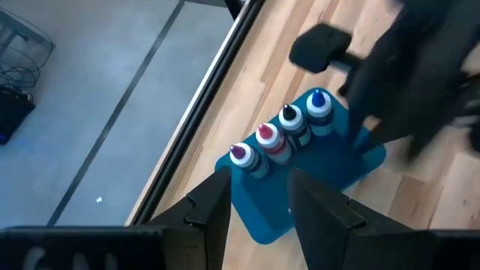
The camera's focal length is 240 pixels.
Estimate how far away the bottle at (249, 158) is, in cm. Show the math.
True size ≈ 2.9 cm
Edge pixels: (242, 169), (256, 150)
Size in pixels = √((256 − 242)² + (169 − 150)²) = 24 px
Distance = focal length × true size ÷ size in pixels = 240 × 2.9 ÷ 24 = 29.0 cm
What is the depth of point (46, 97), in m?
2.214
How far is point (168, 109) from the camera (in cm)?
167.5
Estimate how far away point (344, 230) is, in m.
0.063
